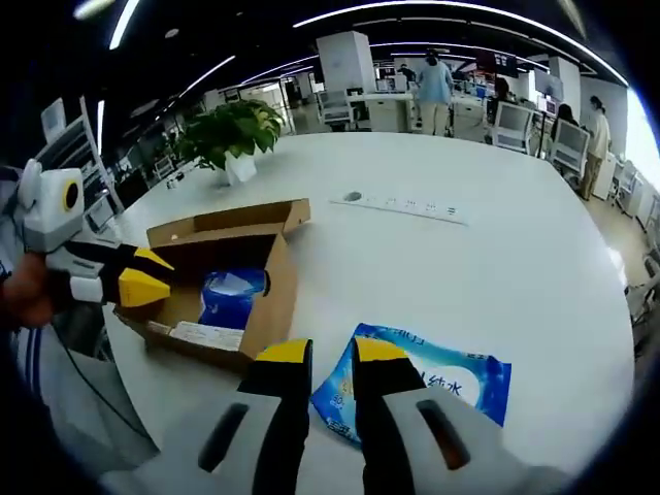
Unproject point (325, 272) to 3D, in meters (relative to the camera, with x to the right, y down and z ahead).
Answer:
(-0.008, 0.043, 0.321)

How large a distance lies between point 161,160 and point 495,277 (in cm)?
588.4

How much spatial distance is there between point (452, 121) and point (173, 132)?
6.251m

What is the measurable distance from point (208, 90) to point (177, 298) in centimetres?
664.4

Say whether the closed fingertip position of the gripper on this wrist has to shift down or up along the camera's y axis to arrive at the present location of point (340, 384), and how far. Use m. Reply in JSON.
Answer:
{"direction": "down", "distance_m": 0.067}

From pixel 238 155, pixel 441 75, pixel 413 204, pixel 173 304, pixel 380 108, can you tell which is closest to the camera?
pixel 173 304

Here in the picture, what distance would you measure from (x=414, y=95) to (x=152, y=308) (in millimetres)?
2899

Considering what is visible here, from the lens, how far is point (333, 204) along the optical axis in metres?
0.458

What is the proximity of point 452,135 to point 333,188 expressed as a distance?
2.598 metres

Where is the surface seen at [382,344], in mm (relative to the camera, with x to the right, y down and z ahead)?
(24, 48, 94)

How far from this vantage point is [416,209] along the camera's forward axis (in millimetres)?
396

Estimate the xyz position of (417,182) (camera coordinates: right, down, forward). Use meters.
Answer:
(0.206, -0.148, 0.476)

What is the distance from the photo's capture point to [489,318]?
20.8cm

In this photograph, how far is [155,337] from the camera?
0.218 meters

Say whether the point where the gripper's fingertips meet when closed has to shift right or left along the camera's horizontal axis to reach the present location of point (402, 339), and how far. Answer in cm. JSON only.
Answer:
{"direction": "right", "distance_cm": 5.8}

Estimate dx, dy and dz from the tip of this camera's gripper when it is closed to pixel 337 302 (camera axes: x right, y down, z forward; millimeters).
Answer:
(-2, 22, 150)

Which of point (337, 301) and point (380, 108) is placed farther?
point (380, 108)

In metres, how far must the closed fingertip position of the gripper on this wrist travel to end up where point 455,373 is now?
0.121

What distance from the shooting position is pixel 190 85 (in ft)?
12.204

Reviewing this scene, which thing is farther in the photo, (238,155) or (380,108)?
(380,108)

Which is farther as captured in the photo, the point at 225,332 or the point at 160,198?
the point at 160,198

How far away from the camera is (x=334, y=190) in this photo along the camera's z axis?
0.509 metres

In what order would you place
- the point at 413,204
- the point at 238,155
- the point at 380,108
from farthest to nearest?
the point at 380,108 → the point at 238,155 → the point at 413,204

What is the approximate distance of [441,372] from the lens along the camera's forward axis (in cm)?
15.2

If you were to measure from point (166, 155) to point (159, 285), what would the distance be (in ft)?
19.455

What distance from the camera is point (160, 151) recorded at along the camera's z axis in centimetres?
398.0

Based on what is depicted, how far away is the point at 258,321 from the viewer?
185 mm
